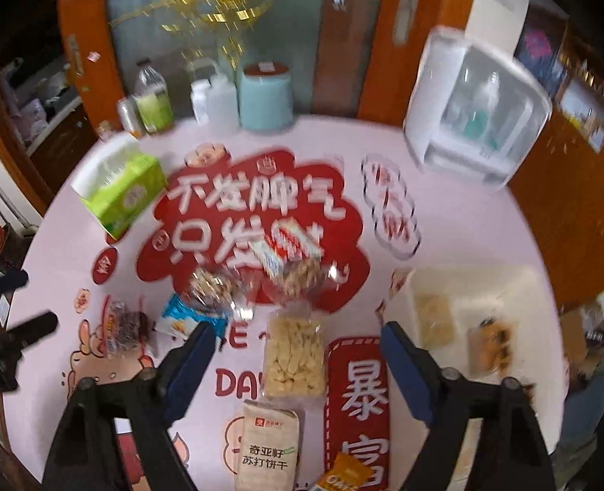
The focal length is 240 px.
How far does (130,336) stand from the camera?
0.212m

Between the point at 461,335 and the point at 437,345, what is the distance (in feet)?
0.193

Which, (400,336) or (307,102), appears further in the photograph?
(307,102)

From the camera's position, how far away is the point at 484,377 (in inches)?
7.54

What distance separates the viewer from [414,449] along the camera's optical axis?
5.33 inches

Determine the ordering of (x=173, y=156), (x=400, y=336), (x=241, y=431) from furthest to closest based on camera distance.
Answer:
(x=173, y=156)
(x=241, y=431)
(x=400, y=336)

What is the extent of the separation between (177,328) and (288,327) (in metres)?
0.123

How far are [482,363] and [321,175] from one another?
37.2cm

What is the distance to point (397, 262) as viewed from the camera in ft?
1.032

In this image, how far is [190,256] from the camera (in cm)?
29.5

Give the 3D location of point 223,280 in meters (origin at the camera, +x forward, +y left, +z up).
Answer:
(0.255, 0.086, -0.038)

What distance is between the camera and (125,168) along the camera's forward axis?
0.938ft

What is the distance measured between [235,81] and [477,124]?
48.0 cm

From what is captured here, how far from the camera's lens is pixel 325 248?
12.50 inches

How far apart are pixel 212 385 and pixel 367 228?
287mm

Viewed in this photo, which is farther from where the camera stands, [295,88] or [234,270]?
[295,88]

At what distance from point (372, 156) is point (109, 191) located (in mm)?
460

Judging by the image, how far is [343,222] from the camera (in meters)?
0.342

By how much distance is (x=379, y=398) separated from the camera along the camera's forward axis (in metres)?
0.219

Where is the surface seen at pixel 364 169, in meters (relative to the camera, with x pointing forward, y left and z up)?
(0.413, -0.114, 0.137)

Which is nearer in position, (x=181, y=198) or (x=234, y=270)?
(x=234, y=270)

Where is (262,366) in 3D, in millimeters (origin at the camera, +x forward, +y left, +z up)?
(232, 42, -129)

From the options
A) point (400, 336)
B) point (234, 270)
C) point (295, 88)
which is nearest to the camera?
point (400, 336)
